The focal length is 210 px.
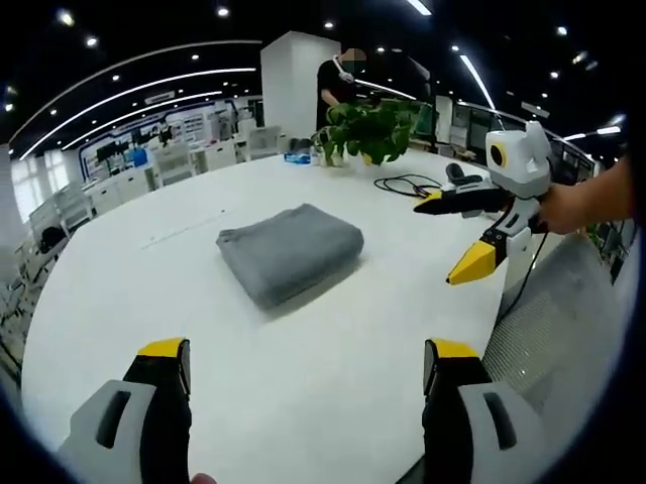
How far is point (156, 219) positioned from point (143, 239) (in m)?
0.12

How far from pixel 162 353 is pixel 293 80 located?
3.62m

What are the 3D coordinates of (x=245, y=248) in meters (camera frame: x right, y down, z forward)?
(-0.103, 0.003, 0.305)

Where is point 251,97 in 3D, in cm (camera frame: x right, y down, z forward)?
(-189.2, -440.5, 500.8)

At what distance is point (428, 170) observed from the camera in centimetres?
90.8

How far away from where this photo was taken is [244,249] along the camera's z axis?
30.3cm

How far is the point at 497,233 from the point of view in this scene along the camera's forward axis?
0.14 metres

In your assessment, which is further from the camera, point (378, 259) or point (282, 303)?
point (378, 259)

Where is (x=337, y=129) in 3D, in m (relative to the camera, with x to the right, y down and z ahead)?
(0.076, -0.409, 0.670)

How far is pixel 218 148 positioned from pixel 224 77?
4313 mm

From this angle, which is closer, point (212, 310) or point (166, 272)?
point (212, 310)

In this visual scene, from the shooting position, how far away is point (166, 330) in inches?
8.53

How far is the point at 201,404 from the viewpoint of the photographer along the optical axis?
0.15 m

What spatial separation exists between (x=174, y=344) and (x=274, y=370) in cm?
13.4

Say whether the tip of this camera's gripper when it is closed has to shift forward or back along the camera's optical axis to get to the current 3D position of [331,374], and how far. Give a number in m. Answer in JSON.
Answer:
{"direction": "forward", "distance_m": 0.061}

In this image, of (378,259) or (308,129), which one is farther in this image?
(308,129)

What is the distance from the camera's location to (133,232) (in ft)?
1.48

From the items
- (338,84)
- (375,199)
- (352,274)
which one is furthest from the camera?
(338,84)

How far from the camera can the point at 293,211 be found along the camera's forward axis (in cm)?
39.0

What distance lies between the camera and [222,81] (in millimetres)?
4318

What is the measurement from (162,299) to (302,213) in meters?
0.28

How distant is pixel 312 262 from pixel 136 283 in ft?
1.06

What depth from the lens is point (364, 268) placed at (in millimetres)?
323

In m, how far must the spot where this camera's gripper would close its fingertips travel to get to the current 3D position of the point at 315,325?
0.12

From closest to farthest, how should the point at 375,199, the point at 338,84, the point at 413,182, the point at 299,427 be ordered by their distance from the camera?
1. the point at 299,427
2. the point at 375,199
3. the point at 413,182
4. the point at 338,84

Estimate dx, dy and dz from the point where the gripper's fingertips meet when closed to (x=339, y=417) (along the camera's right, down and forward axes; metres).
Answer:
(0.024, 0.104, 0.022)

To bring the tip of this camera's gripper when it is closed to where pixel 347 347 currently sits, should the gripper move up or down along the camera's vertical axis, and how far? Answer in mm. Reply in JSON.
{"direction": "down", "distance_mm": 59}
